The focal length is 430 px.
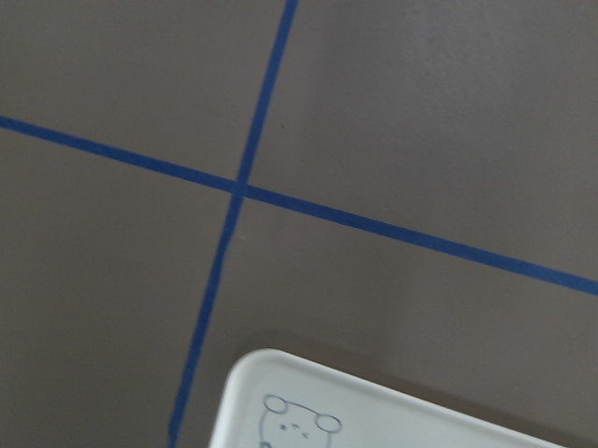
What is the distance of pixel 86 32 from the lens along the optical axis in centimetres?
37.3

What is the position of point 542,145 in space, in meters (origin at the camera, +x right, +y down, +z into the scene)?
(0.183, -0.058, 0.323)

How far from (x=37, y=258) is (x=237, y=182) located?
7.23 inches

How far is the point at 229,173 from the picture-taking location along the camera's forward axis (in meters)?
0.350

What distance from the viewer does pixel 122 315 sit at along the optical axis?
352 millimetres

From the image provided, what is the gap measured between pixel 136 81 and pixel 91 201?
0.108 metres

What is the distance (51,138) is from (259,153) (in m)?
0.183

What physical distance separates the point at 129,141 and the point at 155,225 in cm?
7.5

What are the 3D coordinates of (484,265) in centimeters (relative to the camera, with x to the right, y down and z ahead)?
(13.9, 3.2, 32.2)

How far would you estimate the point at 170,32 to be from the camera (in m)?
0.364

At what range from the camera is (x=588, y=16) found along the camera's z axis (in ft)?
1.067

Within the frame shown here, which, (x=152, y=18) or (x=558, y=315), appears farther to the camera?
(x=152, y=18)

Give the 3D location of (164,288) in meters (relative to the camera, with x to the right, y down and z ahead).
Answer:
(-0.109, 0.054, 0.350)

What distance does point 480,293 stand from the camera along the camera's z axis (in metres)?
0.321

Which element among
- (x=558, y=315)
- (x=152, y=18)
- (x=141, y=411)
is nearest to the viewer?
(x=558, y=315)

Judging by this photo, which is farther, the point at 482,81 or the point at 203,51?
the point at 203,51

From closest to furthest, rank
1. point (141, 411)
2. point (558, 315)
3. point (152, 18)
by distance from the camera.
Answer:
point (558, 315) → point (141, 411) → point (152, 18)

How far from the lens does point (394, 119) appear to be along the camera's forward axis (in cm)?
33.7

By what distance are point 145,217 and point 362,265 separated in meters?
0.181

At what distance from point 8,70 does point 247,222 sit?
0.257m

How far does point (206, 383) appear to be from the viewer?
0.341 metres

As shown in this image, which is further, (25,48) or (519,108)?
(25,48)

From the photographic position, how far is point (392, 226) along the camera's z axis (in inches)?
13.06
